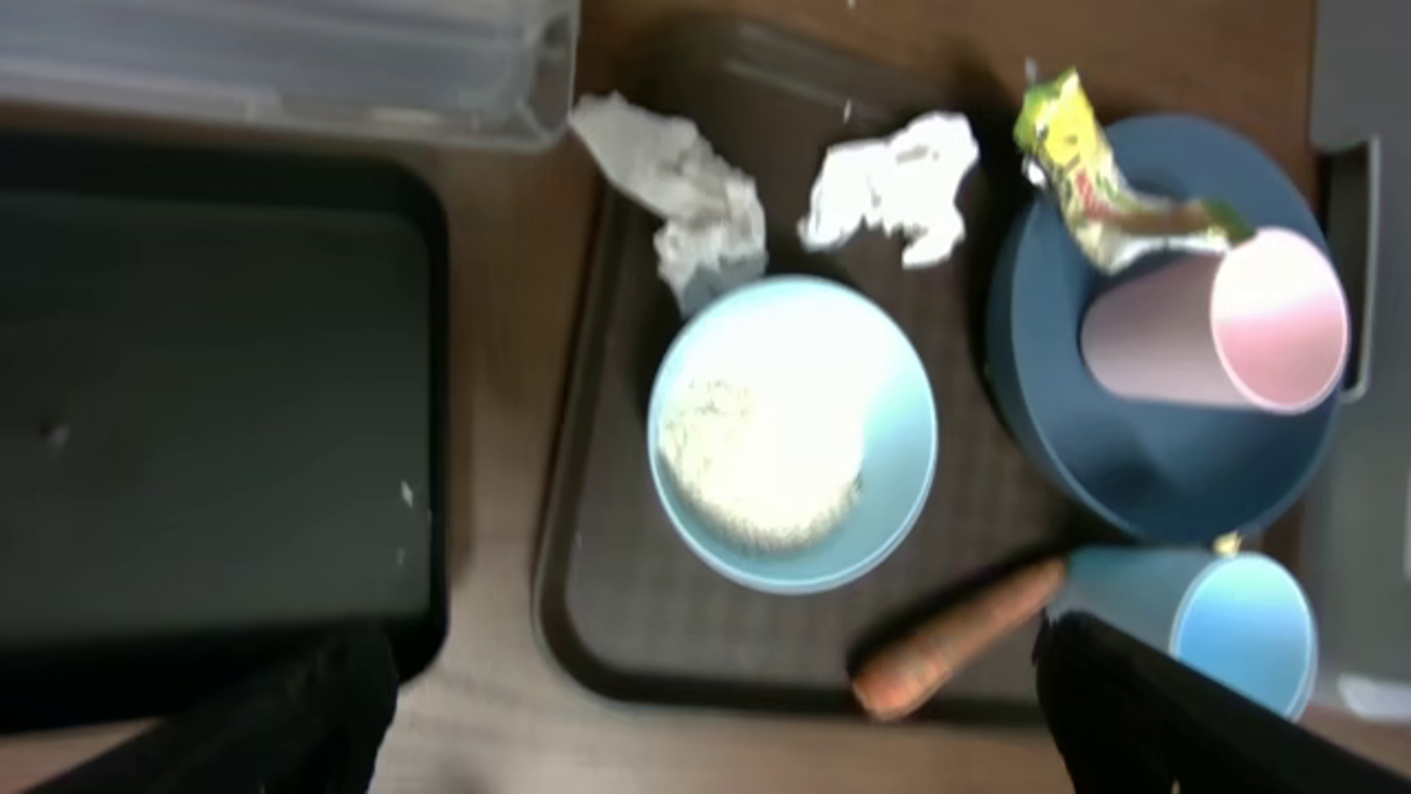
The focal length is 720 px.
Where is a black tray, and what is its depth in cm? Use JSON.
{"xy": [223, 274], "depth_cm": 26.7}
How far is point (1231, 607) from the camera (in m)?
0.308
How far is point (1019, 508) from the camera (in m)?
0.356
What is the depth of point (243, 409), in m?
0.267
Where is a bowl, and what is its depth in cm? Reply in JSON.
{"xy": [790, 334], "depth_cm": 29.6}
